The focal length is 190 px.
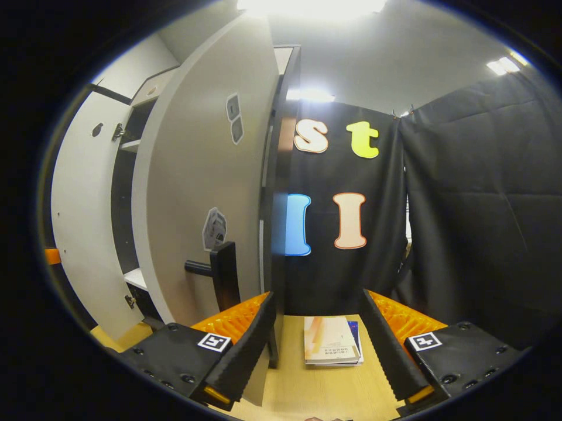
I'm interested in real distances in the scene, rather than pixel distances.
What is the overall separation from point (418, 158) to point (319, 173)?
517mm

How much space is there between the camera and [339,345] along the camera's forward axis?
44.2 cm

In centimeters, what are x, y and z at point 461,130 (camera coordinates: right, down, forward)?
(66.5, -37.2, 39.4)

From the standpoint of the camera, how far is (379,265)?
2.781 ft

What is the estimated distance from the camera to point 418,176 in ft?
2.333

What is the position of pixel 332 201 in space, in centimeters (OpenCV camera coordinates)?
(24.2, -5.0, 85.7)

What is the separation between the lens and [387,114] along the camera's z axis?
910 mm

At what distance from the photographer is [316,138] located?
2.827ft

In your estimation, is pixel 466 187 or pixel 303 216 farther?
pixel 303 216

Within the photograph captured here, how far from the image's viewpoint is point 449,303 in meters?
0.401

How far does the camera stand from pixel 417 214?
0.719 m

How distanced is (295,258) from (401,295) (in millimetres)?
627

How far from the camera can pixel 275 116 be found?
303 mm

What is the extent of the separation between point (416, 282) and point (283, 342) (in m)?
0.701

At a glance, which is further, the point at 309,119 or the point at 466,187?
the point at 309,119

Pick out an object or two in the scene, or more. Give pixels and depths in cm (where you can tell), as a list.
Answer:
- black cloth wall (486, 222)
- wooden table (317, 392)
- book (331, 348): 43.6 cm

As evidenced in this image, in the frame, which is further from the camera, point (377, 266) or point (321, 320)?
point (377, 266)

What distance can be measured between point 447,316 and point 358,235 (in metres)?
0.632
